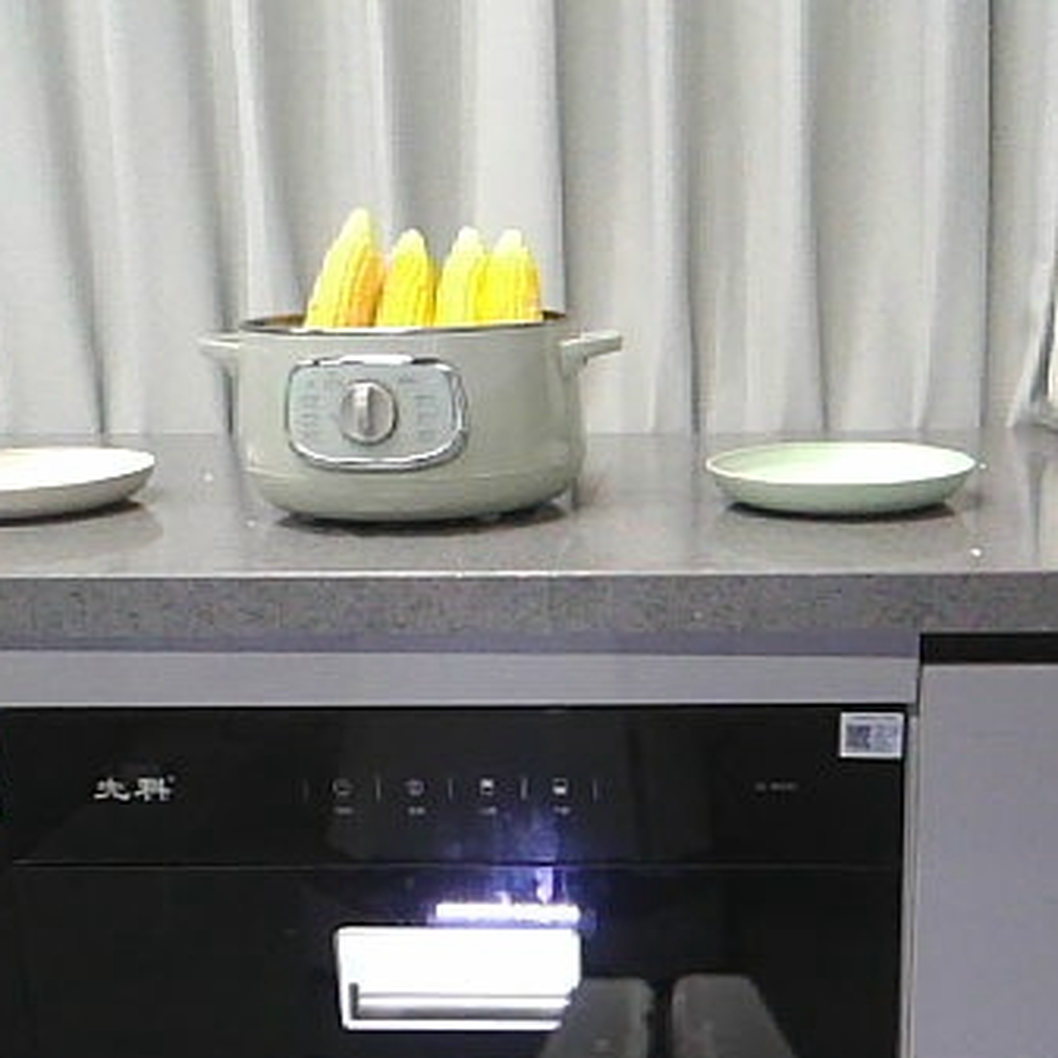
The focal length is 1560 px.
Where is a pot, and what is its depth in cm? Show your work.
Pixel: (375, 425)
Opposite edges: (237, 417), (579, 417)
Size in the image = 579 - 237 = 342 px
Real size ≈ 23.8 cm
Distance = focal length × real size / size in the image = 1560 × 23.8 / 342 = 108.6 cm
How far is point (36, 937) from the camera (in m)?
1.06
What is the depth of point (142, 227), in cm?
151.3
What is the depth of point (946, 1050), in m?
1.05
